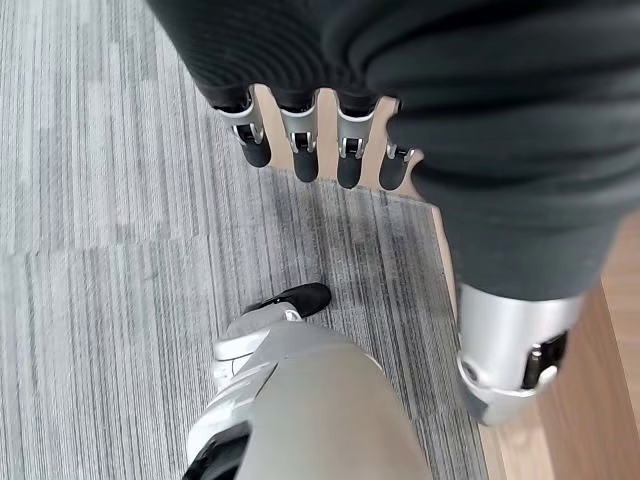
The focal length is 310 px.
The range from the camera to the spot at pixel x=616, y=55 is 4.2 centimeters.
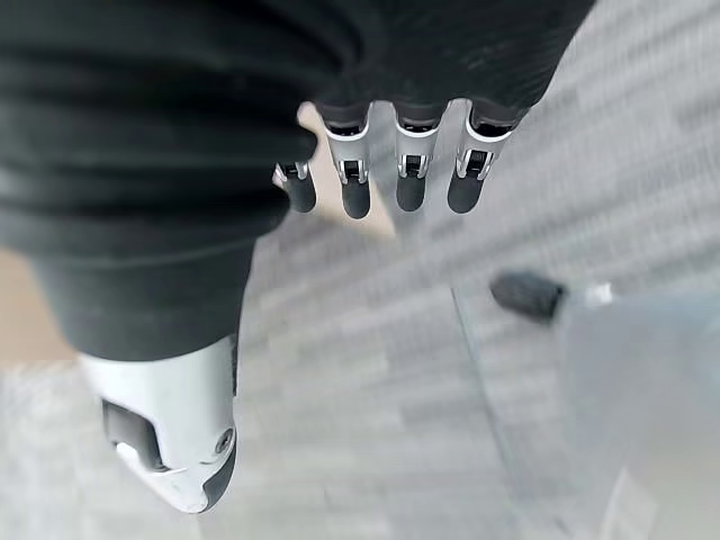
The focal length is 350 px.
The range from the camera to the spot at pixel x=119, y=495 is 129.3 centimeters.
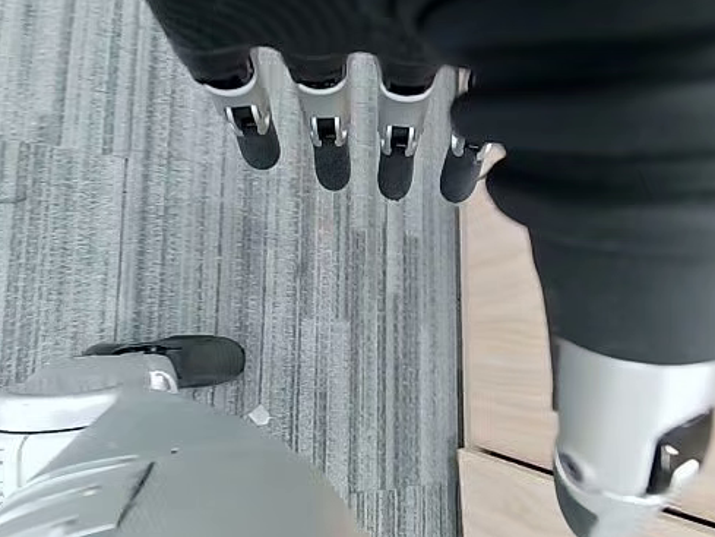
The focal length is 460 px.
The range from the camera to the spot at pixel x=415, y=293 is 72.8 centimeters.
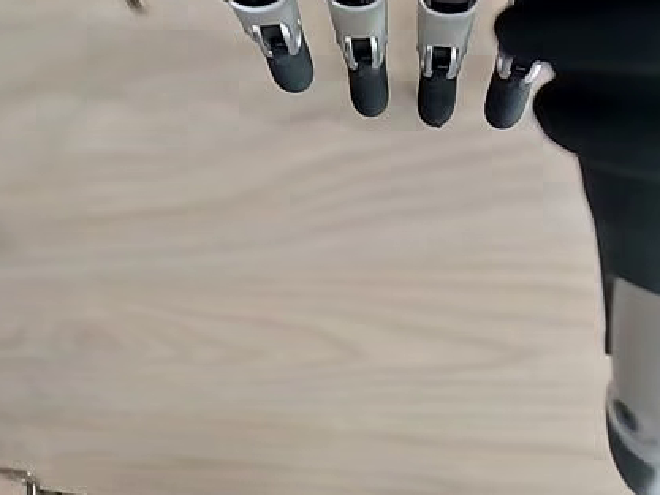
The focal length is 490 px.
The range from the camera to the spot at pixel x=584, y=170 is 5.9 centimeters.
